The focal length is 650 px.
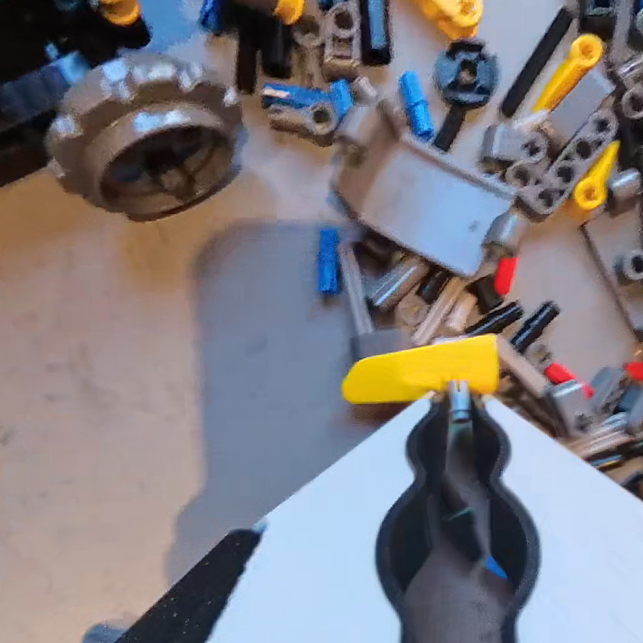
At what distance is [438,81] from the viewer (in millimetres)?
179

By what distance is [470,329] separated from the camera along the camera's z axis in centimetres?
16.7

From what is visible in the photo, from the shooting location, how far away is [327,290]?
168 mm

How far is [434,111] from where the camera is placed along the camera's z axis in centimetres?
18.1

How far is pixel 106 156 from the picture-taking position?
0.479ft

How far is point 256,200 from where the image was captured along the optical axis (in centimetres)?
17.9

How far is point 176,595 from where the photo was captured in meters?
0.084

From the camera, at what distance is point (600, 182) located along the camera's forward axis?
167mm
